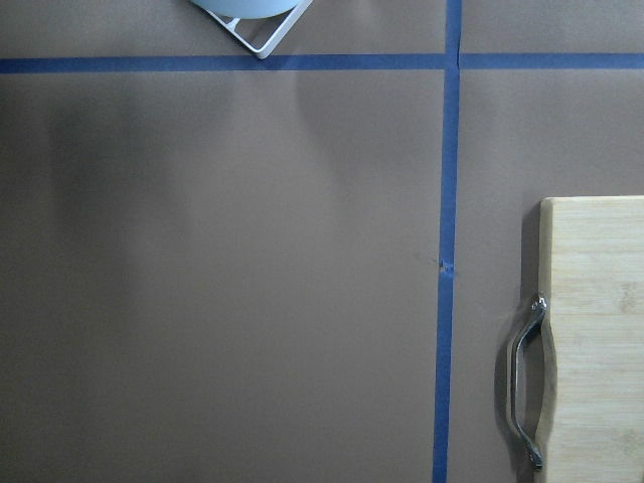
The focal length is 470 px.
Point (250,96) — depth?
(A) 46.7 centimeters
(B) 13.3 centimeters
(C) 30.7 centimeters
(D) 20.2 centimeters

C

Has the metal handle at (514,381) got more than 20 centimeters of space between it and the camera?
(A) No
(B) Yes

B

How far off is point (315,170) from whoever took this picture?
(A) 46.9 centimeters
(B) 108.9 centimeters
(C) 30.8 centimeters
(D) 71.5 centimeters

C

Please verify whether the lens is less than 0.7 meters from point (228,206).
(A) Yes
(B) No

A

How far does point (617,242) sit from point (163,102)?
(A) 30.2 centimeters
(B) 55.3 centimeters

A

